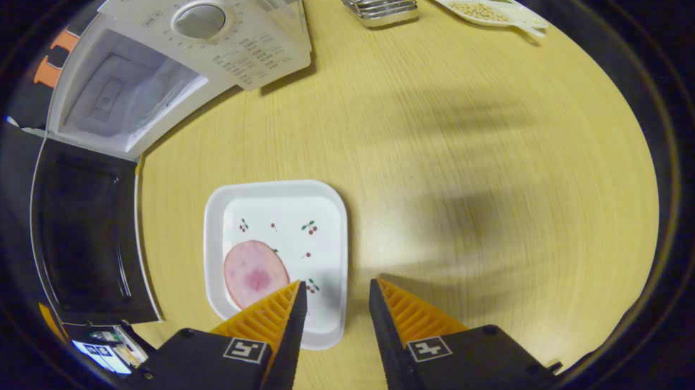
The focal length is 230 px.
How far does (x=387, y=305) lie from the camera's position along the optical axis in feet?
0.350

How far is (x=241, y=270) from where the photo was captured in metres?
0.196

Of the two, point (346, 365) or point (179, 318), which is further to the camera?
point (179, 318)

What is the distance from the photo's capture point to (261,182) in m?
0.193

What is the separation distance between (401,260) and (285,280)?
0.102m

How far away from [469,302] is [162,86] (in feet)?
1.627

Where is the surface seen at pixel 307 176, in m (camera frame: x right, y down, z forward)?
(-0.034, -0.018, 0.194)

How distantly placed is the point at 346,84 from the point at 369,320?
24.1 centimetres

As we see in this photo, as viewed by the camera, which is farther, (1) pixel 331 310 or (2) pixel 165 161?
(2) pixel 165 161

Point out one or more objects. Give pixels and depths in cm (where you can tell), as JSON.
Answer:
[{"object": "wooden table", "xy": [476, 146], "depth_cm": 15.3}, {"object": "open microwave", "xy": [207, 26]}, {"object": "pink ham slice", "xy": [255, 274], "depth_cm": 19.1}, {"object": "white square plate", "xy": [277, 246], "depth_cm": 19.0}]

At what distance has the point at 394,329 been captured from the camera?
8.6 cm

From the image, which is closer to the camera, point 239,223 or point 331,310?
point 331,310

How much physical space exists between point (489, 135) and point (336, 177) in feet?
0.440

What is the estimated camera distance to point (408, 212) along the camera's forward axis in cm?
16.4

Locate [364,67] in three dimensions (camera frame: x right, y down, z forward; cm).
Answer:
(2.0, -14.3, 19.4)

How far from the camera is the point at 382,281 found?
5.44 inches

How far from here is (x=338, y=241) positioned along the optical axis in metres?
0.176

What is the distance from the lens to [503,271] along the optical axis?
0.134 meters
